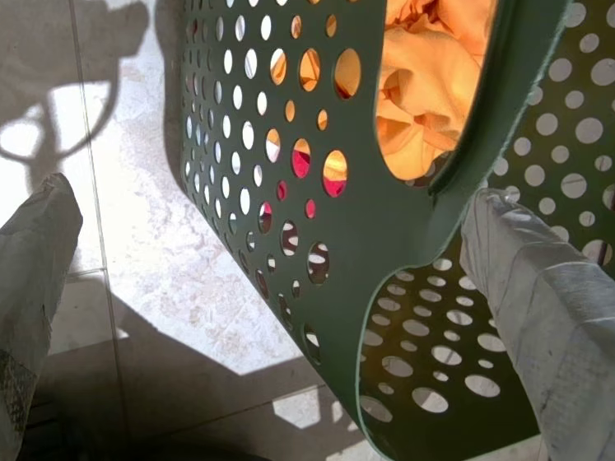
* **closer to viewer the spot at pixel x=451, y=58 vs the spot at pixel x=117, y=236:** spot at pixel x=451, y=58
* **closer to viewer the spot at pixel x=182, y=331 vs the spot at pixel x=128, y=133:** spot at pixel x=128, y=133
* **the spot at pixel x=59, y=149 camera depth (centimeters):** 45
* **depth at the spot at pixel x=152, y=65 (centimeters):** 47
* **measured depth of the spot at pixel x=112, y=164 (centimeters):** 48
